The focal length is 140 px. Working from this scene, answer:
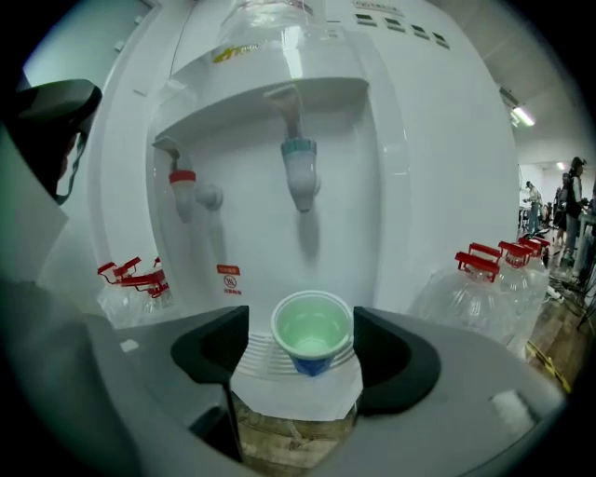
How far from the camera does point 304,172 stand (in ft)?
0.282

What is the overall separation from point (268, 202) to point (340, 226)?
0.079m

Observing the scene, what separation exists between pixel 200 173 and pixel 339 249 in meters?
0.189

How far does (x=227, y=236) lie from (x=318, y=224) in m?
0.109

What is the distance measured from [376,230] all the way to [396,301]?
9.3 cm

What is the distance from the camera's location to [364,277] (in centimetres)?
14.7

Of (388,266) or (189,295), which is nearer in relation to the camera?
(388,266)

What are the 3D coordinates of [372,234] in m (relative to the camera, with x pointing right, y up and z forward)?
(0.077, 0.004, 0.134)

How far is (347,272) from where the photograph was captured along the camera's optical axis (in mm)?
150

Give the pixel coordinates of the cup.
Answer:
(312, 331)

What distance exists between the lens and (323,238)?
14.6cm

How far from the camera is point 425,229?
4.81 inches

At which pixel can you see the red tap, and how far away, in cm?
(185,191), 10.2 cm

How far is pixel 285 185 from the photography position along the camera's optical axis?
0.138 m

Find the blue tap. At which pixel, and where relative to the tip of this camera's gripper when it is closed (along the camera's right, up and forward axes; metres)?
[301,171], offset (0.009, 0.096, -0.021)

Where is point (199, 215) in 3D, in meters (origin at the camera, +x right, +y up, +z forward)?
(-0.127, 0.028, 0.158)

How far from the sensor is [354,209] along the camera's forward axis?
134 millimetres

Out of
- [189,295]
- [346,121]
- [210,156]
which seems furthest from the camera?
[189,295]

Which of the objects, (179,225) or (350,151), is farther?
(179,225)

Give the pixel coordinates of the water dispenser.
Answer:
(278,122)

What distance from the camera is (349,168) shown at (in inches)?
4.89
